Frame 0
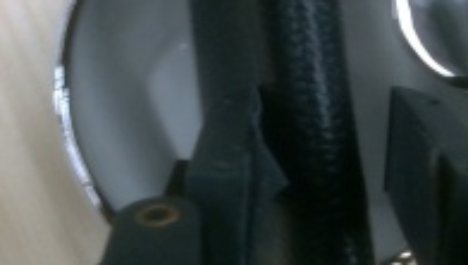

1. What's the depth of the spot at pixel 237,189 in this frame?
7.4 centimeters
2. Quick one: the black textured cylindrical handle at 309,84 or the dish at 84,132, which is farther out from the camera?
the dish
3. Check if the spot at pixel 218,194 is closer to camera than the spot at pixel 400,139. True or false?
true
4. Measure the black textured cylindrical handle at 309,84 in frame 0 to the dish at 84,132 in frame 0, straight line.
8.5 centimeters
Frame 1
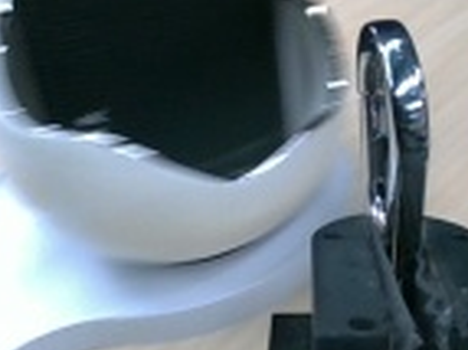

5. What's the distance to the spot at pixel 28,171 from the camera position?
24.5 centimeters
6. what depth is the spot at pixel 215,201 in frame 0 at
7.4 centimeters
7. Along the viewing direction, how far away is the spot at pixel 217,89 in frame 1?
28.5 centimeters
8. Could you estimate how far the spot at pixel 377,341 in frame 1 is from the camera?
7.5 centimeters
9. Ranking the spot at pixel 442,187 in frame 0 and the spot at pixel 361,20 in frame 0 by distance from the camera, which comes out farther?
the spot at pixel 361,20 in frame 0
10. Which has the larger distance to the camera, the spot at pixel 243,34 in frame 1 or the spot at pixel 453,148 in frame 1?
the spot at pixel 453,148 in frame 1
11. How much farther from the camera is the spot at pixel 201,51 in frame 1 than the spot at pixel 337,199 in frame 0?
18.2 centimeters
